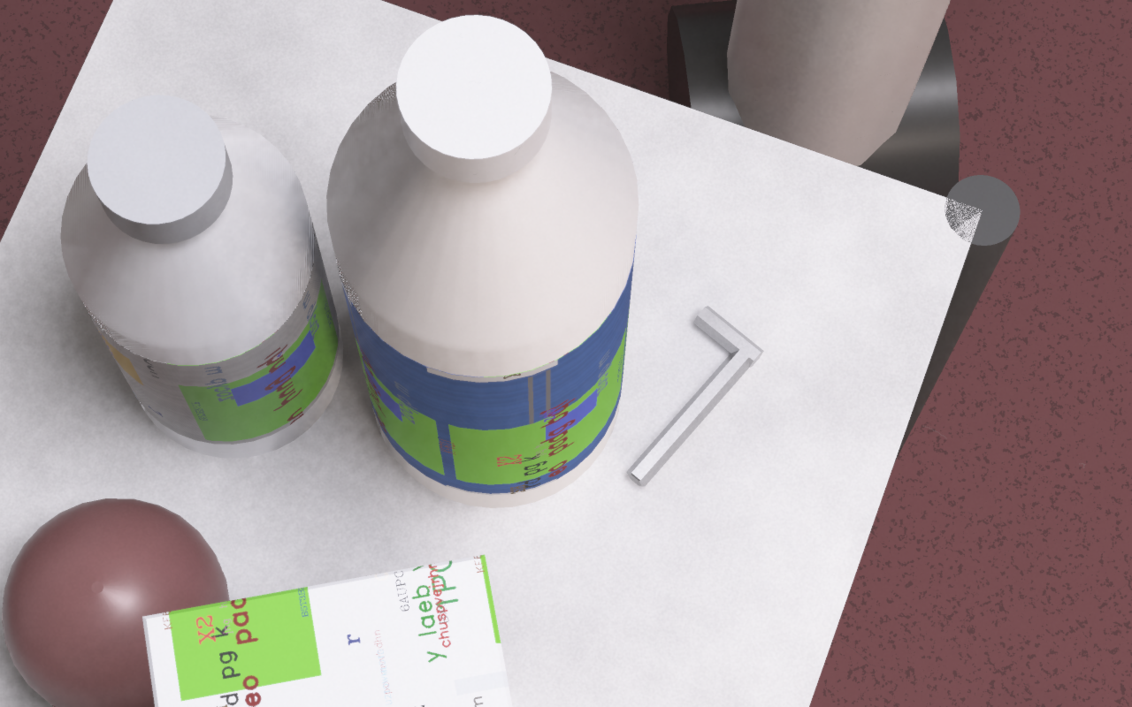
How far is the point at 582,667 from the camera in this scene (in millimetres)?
669

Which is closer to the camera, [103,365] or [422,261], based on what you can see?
[422,261]

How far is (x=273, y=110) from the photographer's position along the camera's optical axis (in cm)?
71.5

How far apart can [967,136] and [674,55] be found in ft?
0.64

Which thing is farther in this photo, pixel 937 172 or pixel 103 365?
pixel 937 172

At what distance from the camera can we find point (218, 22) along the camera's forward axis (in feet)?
2.37

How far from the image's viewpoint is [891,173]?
106.7 cm

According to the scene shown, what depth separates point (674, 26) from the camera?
1090 mm

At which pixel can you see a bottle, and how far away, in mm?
(203,277), 574 mm

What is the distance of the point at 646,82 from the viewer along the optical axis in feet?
4.06

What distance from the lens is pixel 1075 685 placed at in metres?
1.15

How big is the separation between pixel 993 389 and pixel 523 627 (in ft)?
1.85

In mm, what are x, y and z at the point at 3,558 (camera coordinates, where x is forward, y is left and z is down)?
(677, 149, 54)

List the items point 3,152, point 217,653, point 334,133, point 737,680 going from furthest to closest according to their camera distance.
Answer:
point 3,152, point 334,133, point 737,680, point 217,653

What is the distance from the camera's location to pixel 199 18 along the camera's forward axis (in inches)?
28.45

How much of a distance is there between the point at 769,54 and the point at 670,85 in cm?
17.3

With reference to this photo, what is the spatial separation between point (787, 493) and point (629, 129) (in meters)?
0.11

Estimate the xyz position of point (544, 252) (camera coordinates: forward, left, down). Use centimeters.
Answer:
(52.7, 0.4, -2.1)
